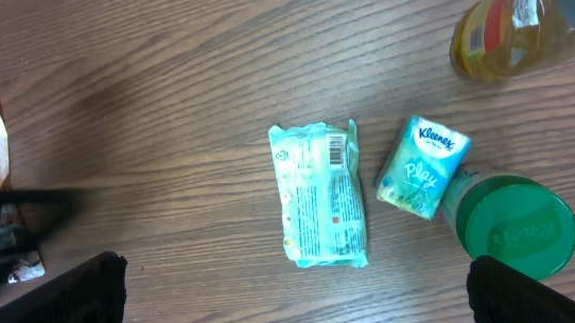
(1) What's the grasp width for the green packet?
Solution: 6.9 cm.
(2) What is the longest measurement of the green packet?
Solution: 12.3 cm.
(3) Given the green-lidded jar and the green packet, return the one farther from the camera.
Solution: The green packet.
